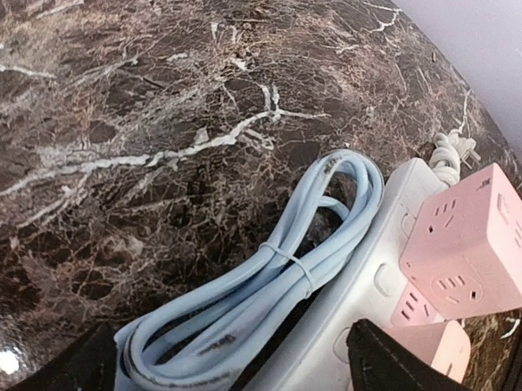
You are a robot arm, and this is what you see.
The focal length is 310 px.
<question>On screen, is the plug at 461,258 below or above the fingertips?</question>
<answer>above</answer>
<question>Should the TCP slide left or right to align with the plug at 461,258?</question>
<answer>right</answer>
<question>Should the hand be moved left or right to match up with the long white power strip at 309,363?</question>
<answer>right</answer>
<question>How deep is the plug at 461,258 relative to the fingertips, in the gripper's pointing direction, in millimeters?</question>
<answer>24 millimeters</answer>
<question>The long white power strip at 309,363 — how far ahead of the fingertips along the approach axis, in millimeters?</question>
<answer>8 millimeters</answer>
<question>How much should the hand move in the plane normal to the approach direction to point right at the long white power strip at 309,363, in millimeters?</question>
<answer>right: 32 millimeters, down: 32 millimeters</answer>
